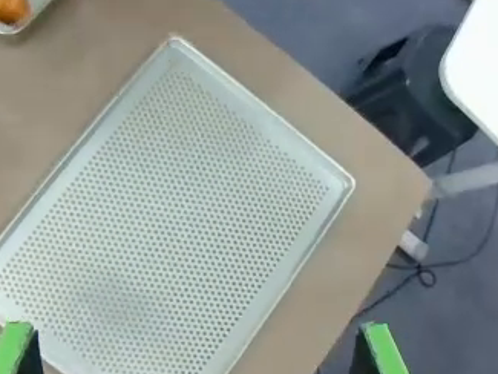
Between the perforated tray seen at (160, 242) and the image centre, which has the larger pixel x-coordinate, the object or the centre?
The centre.
Suppose the photo fades out column by column, beginning on the left. Is the perforated tray seen at (160, 242) gone before the middle of the picture?
Yes.
